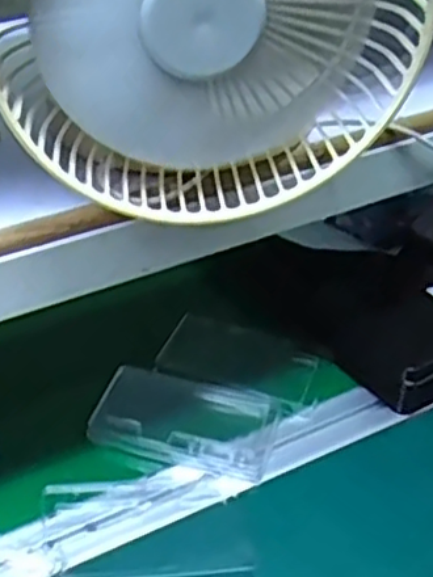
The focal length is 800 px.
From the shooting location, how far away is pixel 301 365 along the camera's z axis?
661 millimetres

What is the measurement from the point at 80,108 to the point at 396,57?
15.1 cm

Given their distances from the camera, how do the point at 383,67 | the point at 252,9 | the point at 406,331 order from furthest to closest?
the point at 406,331 → the point at 383,67 → the point at 252,9

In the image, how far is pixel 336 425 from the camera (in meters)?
0.612

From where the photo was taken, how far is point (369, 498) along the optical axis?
0.571 meters

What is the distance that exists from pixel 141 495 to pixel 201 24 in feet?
1.062

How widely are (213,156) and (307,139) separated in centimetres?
5.0

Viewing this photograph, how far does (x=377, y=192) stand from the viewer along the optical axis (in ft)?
1.717

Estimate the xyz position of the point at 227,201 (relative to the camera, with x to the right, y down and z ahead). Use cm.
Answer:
(0.5, -4.6, 41.7)

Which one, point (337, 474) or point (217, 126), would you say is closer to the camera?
point (217, 126)

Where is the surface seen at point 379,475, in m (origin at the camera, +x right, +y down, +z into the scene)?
(0.113, 0.131, 0.584)

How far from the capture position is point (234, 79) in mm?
402

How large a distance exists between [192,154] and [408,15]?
12.2 centimetres

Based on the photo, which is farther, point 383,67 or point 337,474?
point 337,474

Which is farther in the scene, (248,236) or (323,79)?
(248,236)

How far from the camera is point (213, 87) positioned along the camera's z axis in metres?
0.404

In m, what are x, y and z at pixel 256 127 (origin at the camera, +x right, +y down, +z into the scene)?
(0.021, -0.085, 0.424)

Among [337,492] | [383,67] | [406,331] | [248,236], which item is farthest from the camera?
[406,331]

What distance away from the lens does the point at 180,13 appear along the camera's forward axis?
0.338m

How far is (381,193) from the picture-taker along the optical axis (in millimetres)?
530

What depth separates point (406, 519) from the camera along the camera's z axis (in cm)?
56.9

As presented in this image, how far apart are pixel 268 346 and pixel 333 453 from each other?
118mm

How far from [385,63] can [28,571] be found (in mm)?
362
